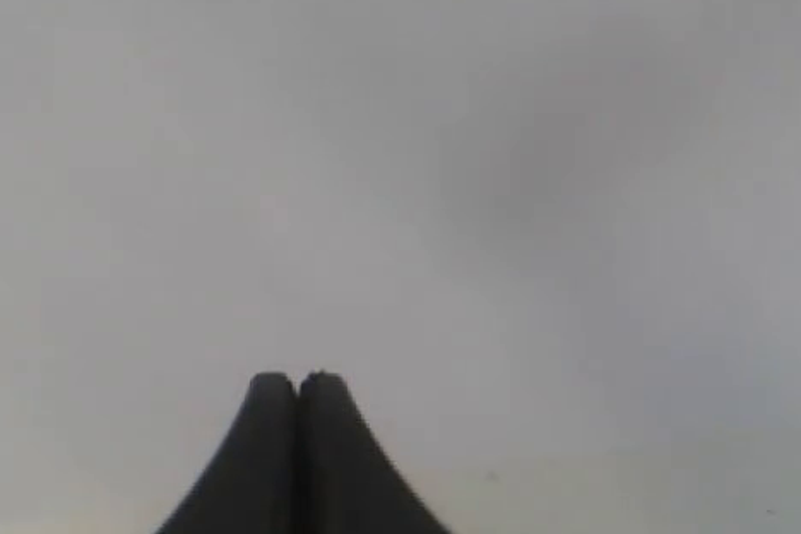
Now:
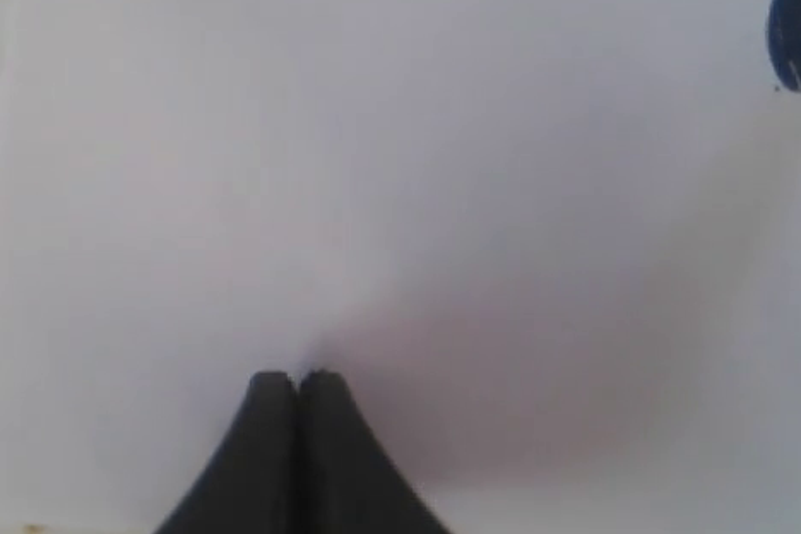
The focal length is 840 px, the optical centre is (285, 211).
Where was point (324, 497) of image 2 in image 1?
on the gripper
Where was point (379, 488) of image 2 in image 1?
on the gripper
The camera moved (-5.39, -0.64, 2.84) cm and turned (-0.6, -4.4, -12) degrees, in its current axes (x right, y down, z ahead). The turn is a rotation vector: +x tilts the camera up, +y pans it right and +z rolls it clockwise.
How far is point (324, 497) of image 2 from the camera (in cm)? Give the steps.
Same point in image 1: it moves with the camera, so can't triangulate
Estimated depth ≈ 8.4 cm
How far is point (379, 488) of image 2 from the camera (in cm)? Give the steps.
Same point in image 1: it moves with the camera, so can't triangulate
Estimated depth ≈ 8.5 cm
